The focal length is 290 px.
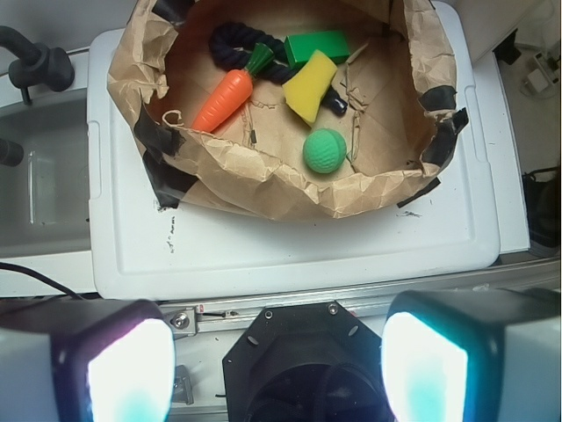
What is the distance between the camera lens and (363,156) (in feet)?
0.95

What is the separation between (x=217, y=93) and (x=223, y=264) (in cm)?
16.4

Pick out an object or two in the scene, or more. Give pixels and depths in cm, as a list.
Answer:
- crumpled paper bowl (247,170): 18.6 cm
- green ball (325,150): 26.3 cm
- white lid (290,251): 28.0 cm

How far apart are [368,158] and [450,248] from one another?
12.0 cm

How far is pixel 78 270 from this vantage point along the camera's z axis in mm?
295

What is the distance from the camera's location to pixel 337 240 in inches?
11.05

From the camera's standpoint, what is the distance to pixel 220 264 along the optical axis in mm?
280

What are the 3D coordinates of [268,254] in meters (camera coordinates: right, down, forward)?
(0.001, 0.038, 0.280)

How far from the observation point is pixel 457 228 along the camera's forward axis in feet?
0.93

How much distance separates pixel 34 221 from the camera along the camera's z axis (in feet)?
0.99

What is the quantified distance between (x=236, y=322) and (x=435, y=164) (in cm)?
21.7

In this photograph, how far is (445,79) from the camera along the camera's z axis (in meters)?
0.19

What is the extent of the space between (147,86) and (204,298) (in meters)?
0.19

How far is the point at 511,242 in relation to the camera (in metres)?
0.28

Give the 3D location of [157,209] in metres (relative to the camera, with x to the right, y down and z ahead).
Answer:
(-0.108, -0.005, 0.284)
